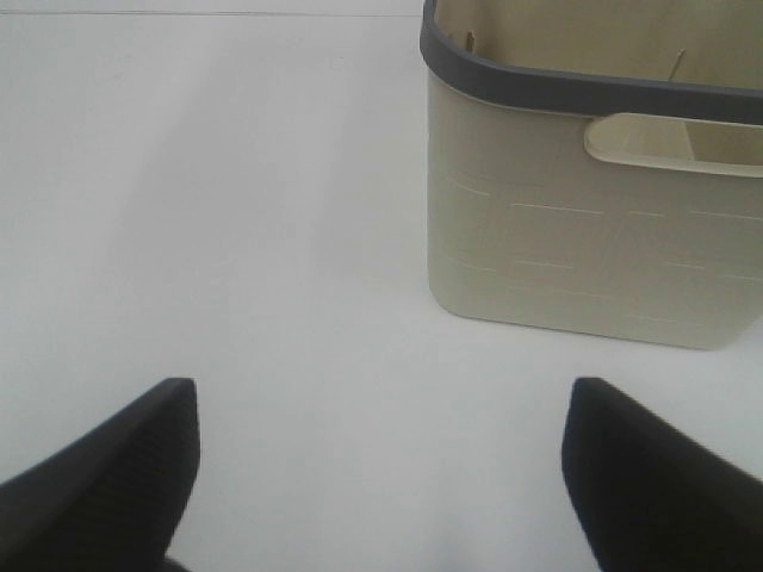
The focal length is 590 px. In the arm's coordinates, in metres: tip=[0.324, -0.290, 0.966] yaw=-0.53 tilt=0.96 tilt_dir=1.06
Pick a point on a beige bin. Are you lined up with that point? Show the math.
Beige bin: at (560, 238)
Going straight down, the gripper lands: below the picture
Error right in the picture ≈ 0.100 m
Error up in the picture ≈ 0.152 m
Picture right, in the arm's axes = (cos(yaw), sin(yaw)) = (cos(-0.53), sin(-0.53)) = (0.863, -0.506)
Picture up, in the arm's axes = (-sin(yaw), cos(yaw)) = (0.506, 0.863)
Move = error right × picture right + error up × picture up = 0.100 × (0.863, -0.506) + 0.152 × (0.506, 0.863) = (0.163, 0.081) m
Target = tip + move = (0.324, -0.290) + (0.163, 0.081) = (0.487, -0.209) m
Distance to move = √(0.163² + 0.081²) = 0.182 m
Lined up (within 0.02 m)? 0.182 ≥ 0.02, so no
